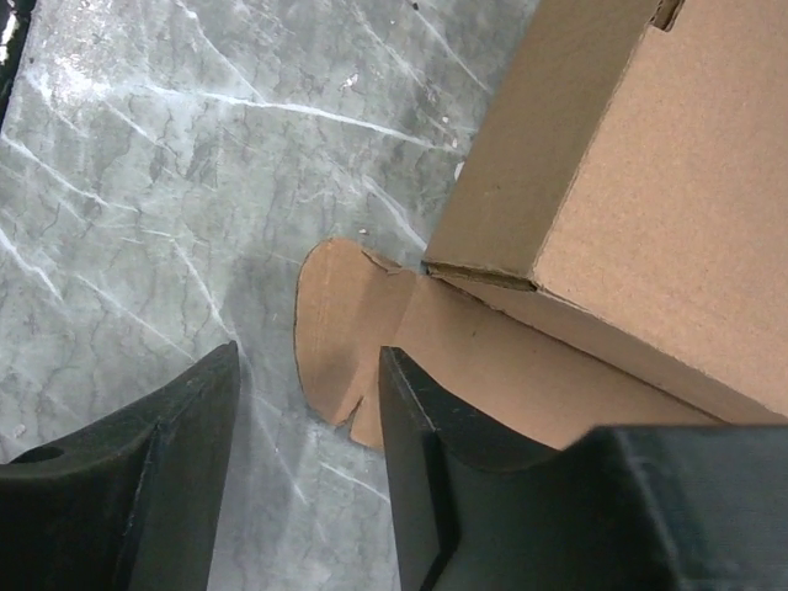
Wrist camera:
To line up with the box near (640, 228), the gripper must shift right.
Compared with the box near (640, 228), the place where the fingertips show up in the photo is lower.
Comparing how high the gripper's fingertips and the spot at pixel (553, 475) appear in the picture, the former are higher.
